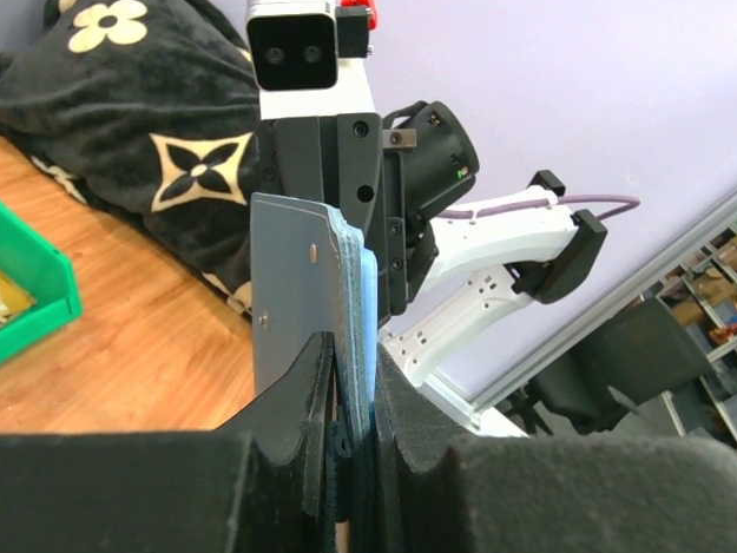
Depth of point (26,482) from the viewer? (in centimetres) ~3.1 cm
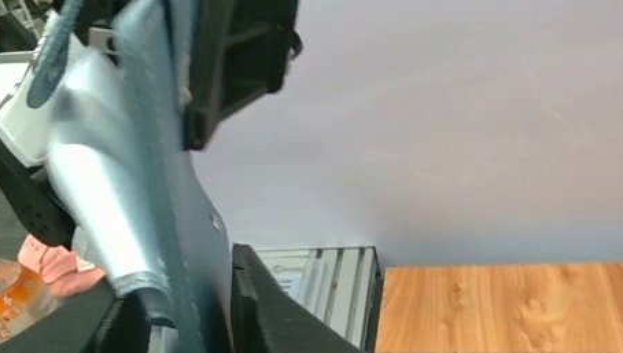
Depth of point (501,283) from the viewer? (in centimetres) ~72.9 cm
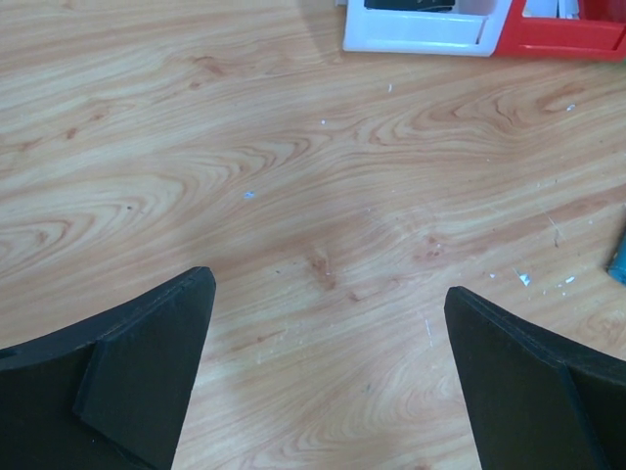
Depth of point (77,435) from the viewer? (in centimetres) ~7.8 cm
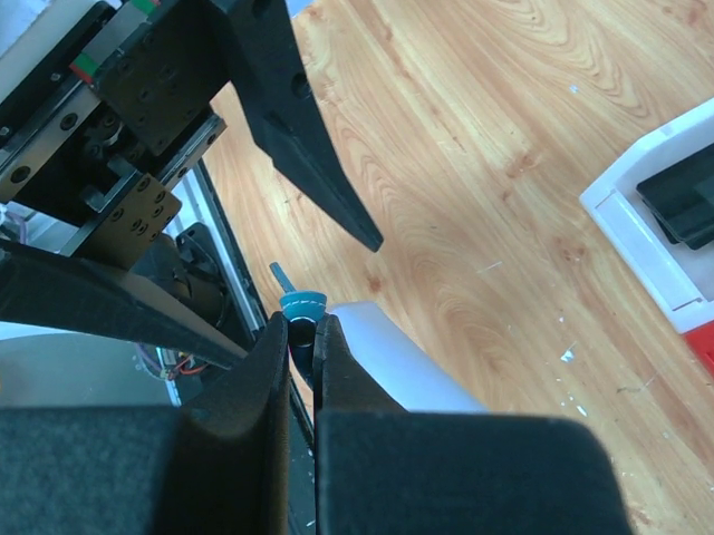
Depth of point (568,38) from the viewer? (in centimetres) ~44.1 cm
